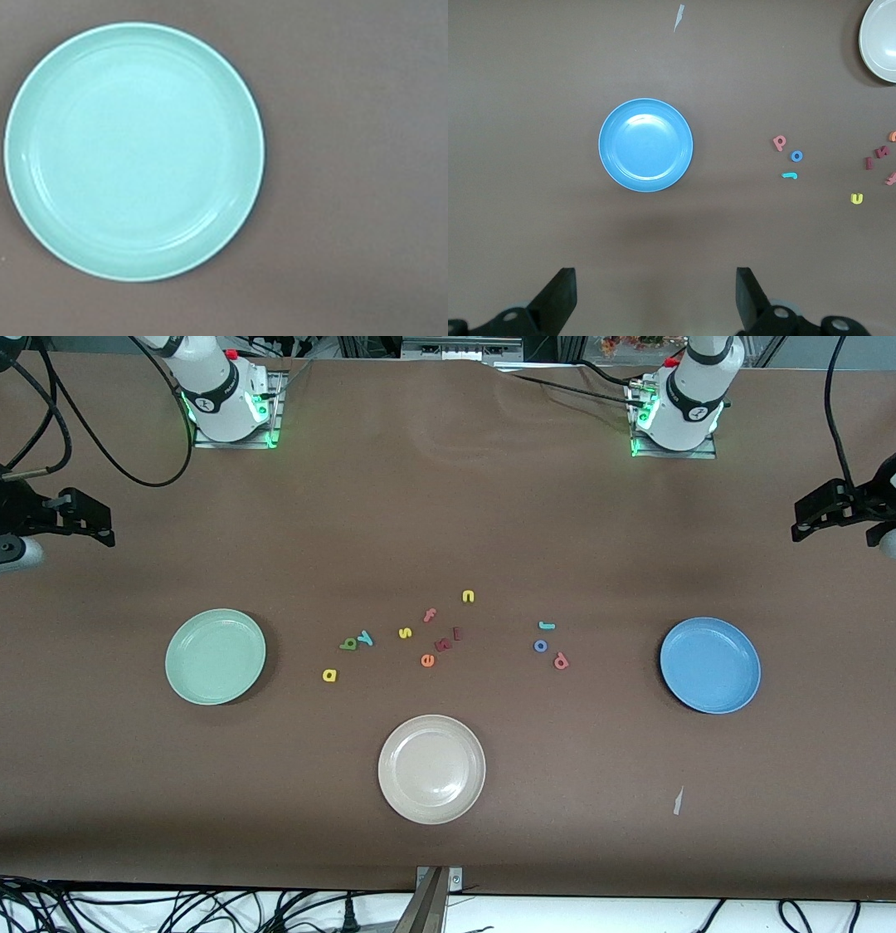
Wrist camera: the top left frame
(1) how wide the green plate at (x=137, y=153) is?
(1) 8in
(2) 1in
(3) 2in
(4) 4in
Solution: 1
(2) Give the depth of the green plate at (x=137, y=153) relative to the camera.
(1) 48in
(2) 22in
Solution: 2
